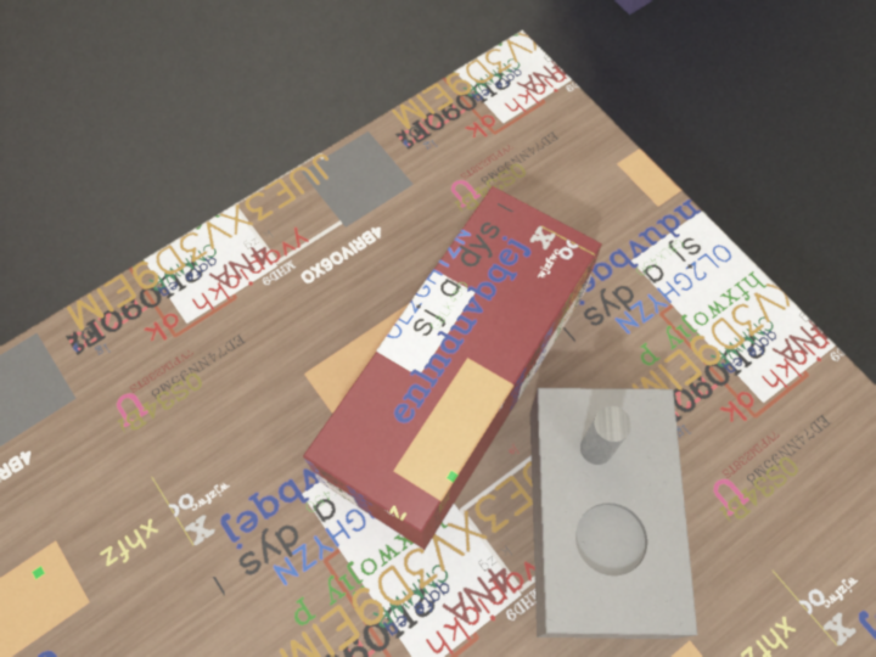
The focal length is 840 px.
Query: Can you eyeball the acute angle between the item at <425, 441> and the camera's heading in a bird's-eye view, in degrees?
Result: 34
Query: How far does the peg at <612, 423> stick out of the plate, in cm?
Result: 4.2
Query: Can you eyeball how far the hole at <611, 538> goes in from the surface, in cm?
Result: 0.5
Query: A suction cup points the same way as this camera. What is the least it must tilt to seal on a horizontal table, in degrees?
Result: 22
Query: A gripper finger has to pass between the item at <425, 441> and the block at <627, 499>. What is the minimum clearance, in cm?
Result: 0.9
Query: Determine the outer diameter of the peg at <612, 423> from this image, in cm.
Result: 1.6
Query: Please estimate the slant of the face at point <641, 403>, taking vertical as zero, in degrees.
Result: 90
